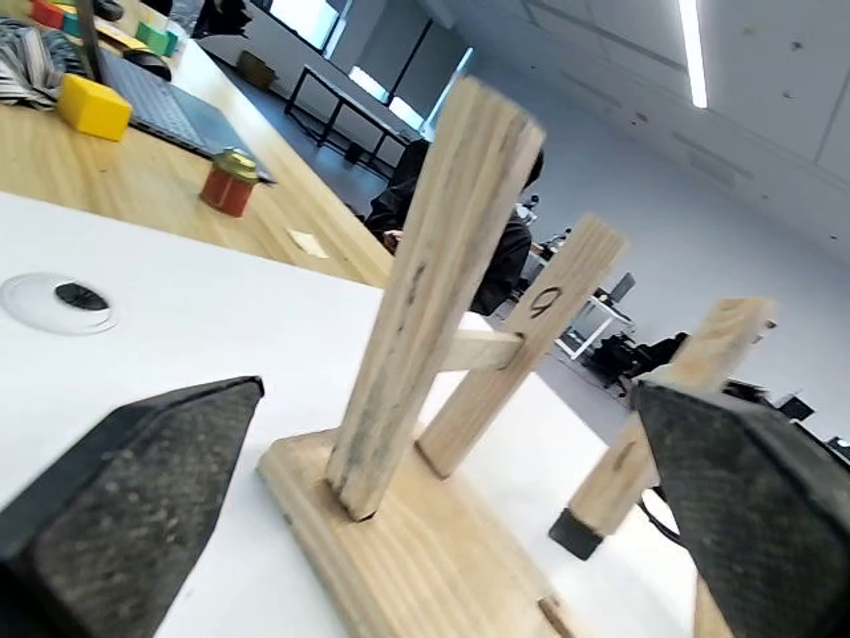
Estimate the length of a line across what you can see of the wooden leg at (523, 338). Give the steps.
Physical span ≈ 21.6 cm
Edge pixels: (429, 463), (608, 227)
Span in the image = √((608 - 429)² + (463 - 227)²) = 296 px
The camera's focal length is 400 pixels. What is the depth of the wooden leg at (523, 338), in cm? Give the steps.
Depth = focal length × physical span / span in the image = 400 × 21.6 / 296 = 29.2 cm
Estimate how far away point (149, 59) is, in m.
0.76
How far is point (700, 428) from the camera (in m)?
0.07
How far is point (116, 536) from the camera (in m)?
0.05
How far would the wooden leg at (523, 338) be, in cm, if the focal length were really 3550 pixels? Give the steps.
Depth = focal length × physical span / span in the image = 3550 × 21.6 / 296 = 259.1 cm
